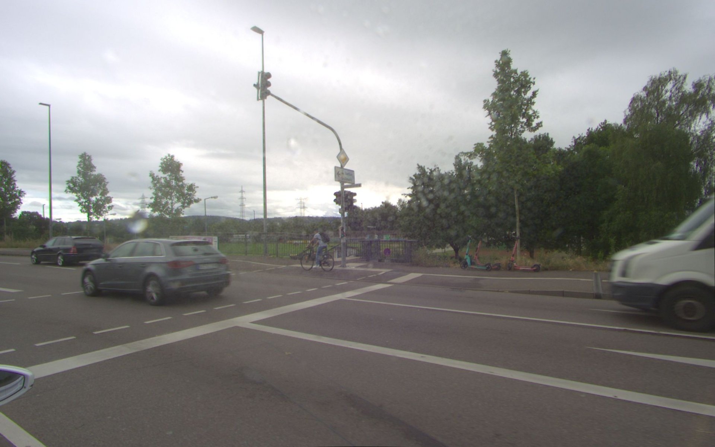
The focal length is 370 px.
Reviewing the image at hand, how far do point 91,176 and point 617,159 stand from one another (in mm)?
46867

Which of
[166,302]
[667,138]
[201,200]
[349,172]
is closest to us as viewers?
[166,302]

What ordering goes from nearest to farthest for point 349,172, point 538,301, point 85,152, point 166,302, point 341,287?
point 166,302, point 538,301, point 341,287, point 349,172, point 85,152

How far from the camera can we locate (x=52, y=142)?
32.4 metres

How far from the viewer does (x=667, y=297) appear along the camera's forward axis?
19.1ft

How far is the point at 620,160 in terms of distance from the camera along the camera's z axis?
33.7 metres

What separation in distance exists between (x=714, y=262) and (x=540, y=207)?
3415cm

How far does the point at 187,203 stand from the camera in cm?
2755

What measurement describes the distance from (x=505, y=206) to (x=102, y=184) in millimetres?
37884

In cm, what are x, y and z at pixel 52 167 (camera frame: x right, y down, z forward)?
(-2704, -534, 3239)

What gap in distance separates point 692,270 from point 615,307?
219 centimetres

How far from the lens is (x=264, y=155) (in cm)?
2052

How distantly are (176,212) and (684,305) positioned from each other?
27.7 m

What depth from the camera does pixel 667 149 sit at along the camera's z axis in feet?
94.8

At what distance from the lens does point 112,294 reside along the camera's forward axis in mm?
9202

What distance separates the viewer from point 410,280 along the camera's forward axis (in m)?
11.9

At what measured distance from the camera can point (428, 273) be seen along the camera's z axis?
13.3 meters

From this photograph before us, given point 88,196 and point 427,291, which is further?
point 88,196

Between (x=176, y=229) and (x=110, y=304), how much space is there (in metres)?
20.2

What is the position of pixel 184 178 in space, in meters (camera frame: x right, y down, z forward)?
(-12.48, -3.59, 26.33)

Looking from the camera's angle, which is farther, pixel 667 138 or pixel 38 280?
pixel 667 138

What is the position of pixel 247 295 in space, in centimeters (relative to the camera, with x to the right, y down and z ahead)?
(-275, 158, 913)

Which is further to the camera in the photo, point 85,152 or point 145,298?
point 85,152
